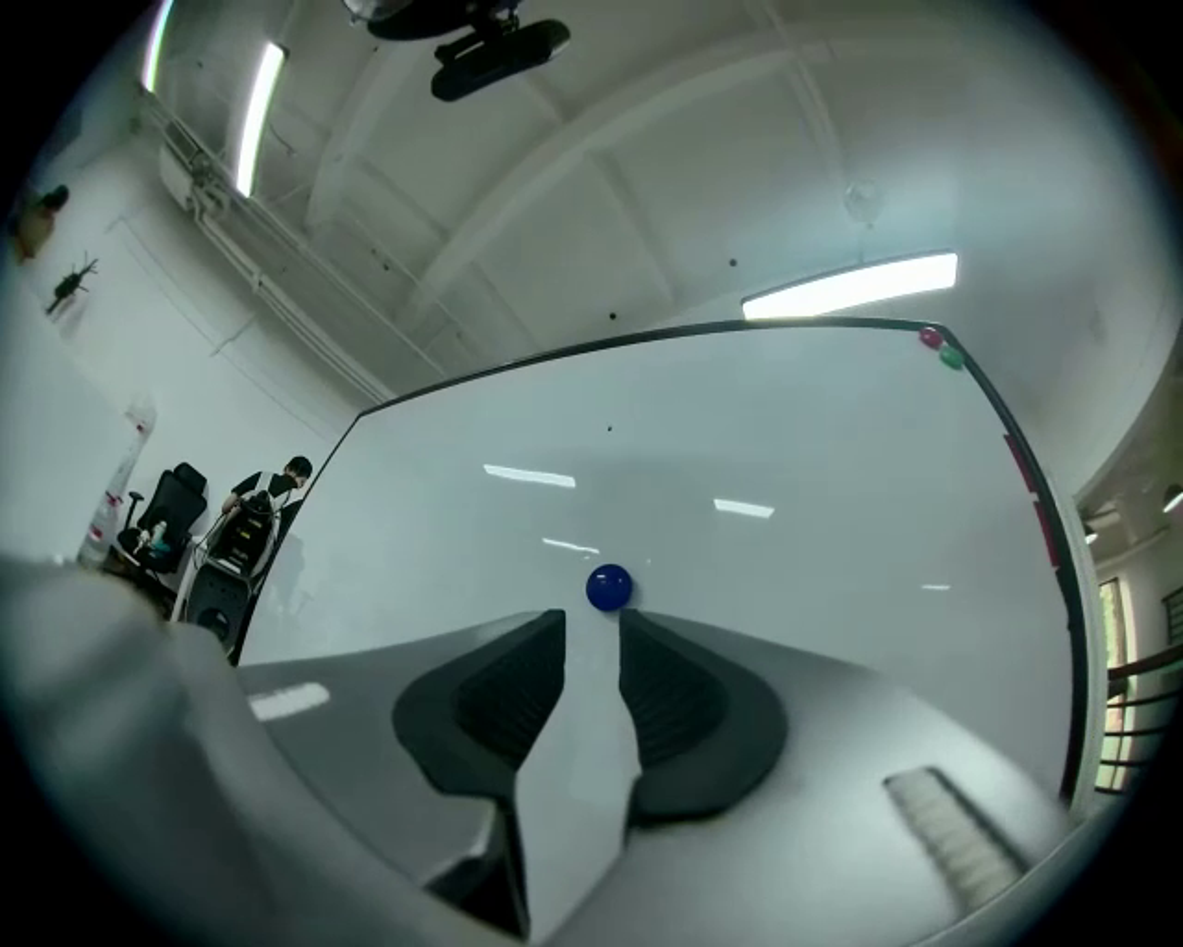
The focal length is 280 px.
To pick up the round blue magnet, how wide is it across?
Approximately 2.9 cm
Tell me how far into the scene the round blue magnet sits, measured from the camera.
Approximately 16.3 cm
